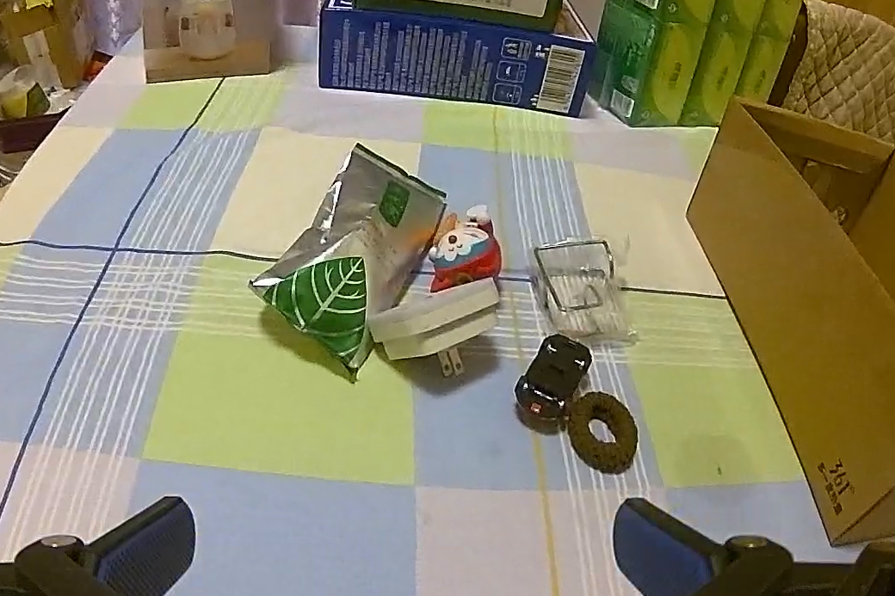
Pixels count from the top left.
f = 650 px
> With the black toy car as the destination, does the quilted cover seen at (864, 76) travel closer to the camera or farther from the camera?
Closer.
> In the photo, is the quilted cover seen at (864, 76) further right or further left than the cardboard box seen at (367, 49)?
Right.
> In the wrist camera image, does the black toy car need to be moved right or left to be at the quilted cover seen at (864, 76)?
Right.
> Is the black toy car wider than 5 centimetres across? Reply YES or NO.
NO.
